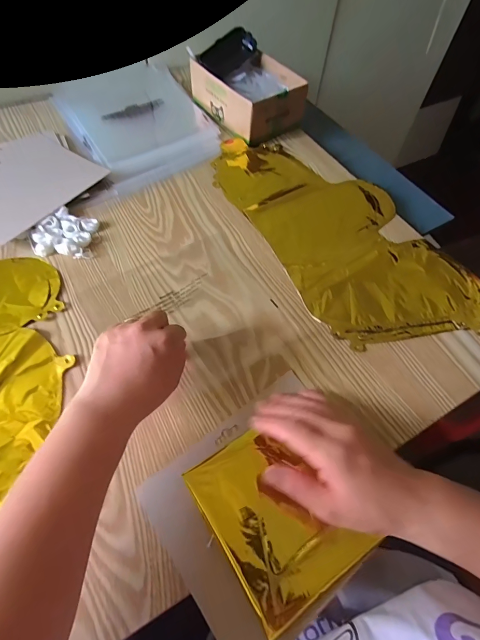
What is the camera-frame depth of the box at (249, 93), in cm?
60.0
